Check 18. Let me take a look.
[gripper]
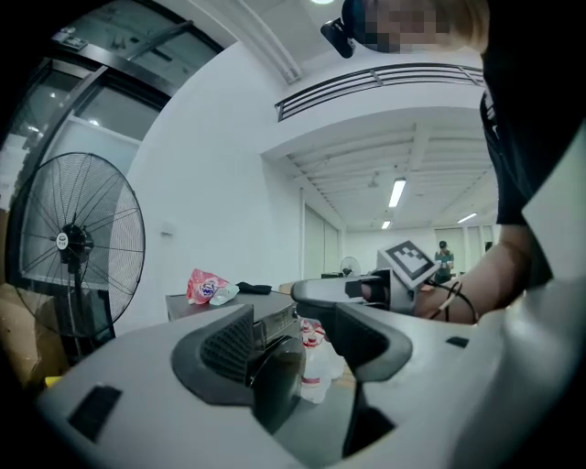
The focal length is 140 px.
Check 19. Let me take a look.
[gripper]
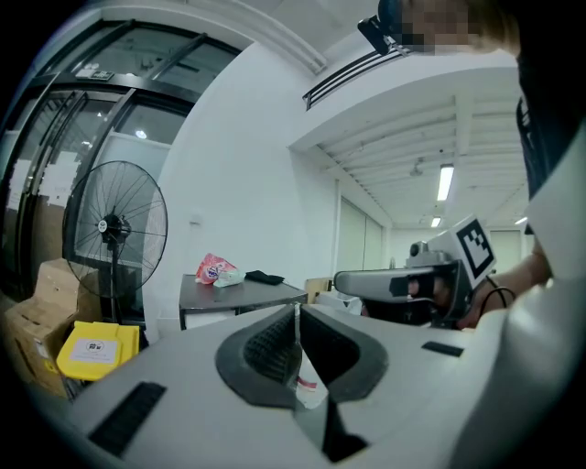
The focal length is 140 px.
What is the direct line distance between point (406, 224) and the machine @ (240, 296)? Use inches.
About 214.8 inches.
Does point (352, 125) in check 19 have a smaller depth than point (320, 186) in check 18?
Yes.
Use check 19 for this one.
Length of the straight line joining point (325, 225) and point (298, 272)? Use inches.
About 34.5 inches.
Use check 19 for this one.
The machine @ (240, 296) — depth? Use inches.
About 22.2 inches.
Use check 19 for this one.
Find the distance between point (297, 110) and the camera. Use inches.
About 70.4 inches.
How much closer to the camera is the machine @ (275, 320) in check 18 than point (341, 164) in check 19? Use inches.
66.9 inches.
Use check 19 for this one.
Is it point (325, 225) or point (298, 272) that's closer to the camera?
Point (298, 272).
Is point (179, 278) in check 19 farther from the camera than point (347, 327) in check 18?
Yes.
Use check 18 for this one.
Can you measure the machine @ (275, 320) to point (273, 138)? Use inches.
About 78.3 inches.
